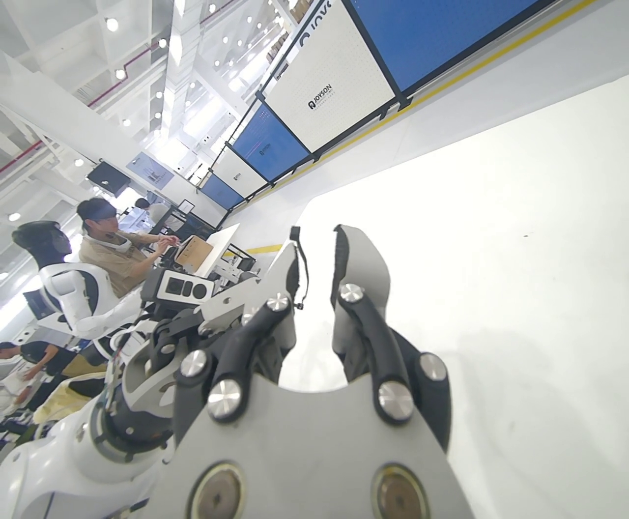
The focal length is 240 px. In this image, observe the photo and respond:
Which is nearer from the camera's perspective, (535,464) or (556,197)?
(535,464)

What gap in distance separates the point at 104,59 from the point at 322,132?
416.1 centimetres

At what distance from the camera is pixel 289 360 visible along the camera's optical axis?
1.226ft

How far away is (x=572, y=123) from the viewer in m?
0.269

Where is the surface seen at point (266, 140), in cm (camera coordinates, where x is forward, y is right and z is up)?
(310.3, -72.8, 151.7)

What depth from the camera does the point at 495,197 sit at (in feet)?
0.939

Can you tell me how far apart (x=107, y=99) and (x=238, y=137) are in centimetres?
305.2

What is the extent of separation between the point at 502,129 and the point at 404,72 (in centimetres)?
217.4

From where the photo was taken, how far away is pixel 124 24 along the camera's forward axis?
3.414 m

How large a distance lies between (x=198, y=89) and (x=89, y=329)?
5193mm

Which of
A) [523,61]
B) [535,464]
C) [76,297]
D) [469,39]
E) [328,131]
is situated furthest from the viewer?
[328,131]

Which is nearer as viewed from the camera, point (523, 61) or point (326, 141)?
point (523, 61)

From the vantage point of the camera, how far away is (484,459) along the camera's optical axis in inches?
6.56

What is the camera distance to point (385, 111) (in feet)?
7.460

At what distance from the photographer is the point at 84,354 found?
1.356 m

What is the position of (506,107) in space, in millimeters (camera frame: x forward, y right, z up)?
(1255, 1059, 796)

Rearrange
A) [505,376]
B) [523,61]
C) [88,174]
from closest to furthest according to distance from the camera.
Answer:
1. [505,376]
2. [523,61]
3. [88,174]

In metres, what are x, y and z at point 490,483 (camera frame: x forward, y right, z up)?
(0.158, 0.123, -0.169)

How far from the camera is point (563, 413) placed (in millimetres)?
155

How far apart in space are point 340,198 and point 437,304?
1.282 ft

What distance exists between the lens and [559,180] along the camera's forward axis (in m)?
0.244

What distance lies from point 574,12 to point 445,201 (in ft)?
6.842

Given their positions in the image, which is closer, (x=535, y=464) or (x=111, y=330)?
(x=535, y=464)
